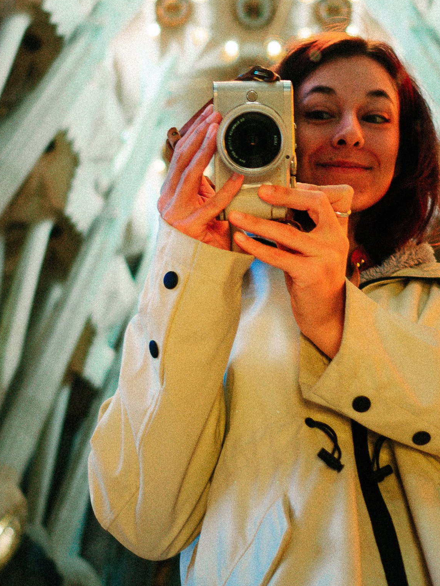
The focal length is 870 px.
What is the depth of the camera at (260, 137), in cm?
72.8
